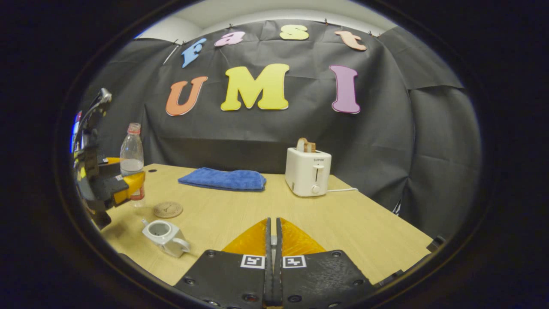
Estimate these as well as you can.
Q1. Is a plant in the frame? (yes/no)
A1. No.

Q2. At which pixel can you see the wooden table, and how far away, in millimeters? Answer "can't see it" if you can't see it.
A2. (343, 223), 293 millimeters

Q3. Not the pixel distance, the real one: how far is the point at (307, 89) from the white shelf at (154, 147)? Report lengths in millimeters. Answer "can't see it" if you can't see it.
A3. can't see it

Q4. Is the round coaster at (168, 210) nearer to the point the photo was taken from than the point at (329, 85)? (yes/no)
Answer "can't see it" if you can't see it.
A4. Yes.

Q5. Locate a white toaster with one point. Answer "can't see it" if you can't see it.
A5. (308, 171)

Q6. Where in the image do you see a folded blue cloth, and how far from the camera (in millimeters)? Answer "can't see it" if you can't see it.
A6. (223, 178), 552 millimeters

